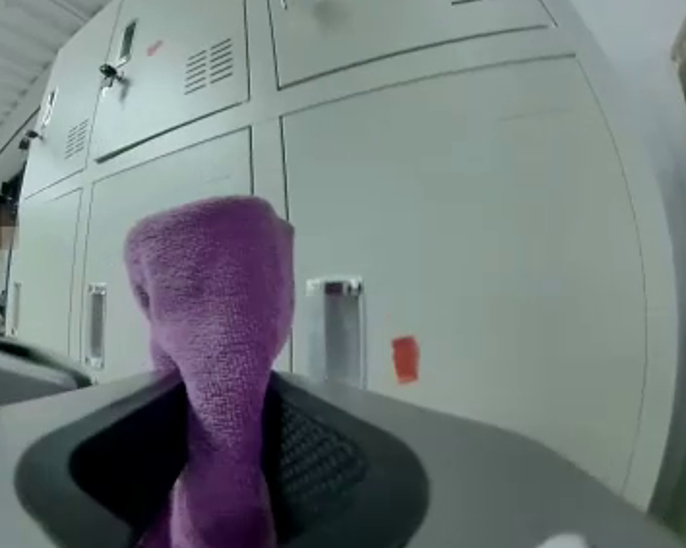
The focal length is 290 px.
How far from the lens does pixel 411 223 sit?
0.724 feet

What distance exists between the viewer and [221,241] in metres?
0.088

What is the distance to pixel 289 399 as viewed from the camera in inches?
3.46

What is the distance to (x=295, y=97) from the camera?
240 millimetres

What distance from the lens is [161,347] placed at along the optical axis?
3.43 inches

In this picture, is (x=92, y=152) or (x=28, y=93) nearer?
(x=92, y=152)

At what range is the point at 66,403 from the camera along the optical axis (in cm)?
5.6

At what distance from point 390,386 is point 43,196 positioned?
609 mm

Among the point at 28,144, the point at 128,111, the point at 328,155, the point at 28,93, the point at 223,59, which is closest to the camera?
the point at 328,155

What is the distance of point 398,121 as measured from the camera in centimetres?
22.4

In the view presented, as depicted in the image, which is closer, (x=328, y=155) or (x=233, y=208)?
(x=233, y=208)

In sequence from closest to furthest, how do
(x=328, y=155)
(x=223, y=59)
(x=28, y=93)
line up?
1. (x=328, y=155)
2. (x=223, y=59)
3. (x=28, y=93)

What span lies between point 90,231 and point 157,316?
349 mm

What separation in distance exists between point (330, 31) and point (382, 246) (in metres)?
0.215

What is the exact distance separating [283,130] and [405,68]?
0.392 feet

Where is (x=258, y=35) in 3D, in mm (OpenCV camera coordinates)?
(-73, -261, 251)

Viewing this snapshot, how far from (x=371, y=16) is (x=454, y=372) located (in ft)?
1.011

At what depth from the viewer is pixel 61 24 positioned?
81.9 centimetres

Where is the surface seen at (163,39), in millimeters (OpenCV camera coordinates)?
(-231, -340, 281)

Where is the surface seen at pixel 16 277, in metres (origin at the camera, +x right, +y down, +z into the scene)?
(-0.615, 0.037, 0.337)

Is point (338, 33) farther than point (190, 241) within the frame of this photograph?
Yes

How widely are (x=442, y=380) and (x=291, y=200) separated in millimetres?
176

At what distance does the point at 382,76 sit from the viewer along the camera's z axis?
0.227 meters
